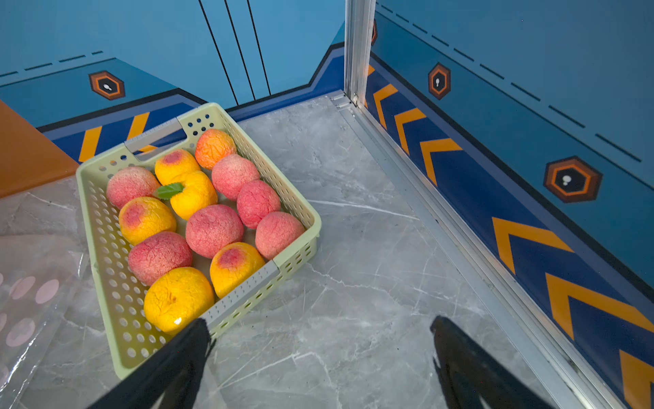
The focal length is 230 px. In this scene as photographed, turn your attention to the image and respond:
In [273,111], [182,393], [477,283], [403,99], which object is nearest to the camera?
[182,393]

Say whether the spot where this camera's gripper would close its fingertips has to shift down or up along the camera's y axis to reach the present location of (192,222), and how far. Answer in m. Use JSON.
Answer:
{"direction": "up", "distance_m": 0.025}

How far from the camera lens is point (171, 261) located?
0.269m

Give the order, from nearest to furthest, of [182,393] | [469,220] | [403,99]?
[182,393] < [469,220] < [403,99]

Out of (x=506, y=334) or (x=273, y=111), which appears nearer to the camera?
(x=506, y=334)

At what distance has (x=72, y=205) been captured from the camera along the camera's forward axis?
0.387m

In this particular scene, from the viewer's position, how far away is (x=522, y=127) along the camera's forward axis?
25.7 cm

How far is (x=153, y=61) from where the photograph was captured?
383 mm

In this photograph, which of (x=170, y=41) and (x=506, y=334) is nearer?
(x=506, y=334)

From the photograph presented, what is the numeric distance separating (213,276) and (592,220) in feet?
1.286

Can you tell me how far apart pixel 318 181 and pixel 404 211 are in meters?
0.141

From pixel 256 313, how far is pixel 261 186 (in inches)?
5.82

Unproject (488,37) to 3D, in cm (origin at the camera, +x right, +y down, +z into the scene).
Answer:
(19.1, -17.2, 25.9)

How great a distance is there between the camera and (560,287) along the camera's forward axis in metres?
0.272

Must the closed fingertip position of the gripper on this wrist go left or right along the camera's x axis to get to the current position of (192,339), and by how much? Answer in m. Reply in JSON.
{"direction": "left", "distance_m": 0.048}

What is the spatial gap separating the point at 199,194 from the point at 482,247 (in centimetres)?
41.0

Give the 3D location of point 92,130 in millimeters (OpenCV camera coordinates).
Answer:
(-414, -118, 417)

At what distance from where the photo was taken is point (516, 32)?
23.4cm

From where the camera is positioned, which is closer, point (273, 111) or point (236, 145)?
point (236, 145)

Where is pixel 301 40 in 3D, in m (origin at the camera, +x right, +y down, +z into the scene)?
(-0.036, -0.293, 0.453)

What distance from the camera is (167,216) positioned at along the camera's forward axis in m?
0.316

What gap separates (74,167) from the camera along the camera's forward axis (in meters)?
0.449

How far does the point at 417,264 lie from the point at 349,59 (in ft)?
1.385

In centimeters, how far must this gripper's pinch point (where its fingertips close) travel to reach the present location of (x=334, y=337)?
19.1

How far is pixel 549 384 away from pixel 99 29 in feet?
2.261

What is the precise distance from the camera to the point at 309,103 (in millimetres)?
505

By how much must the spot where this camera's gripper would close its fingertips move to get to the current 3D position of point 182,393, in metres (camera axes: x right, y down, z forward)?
(-0.049, 0.013, -0.014)
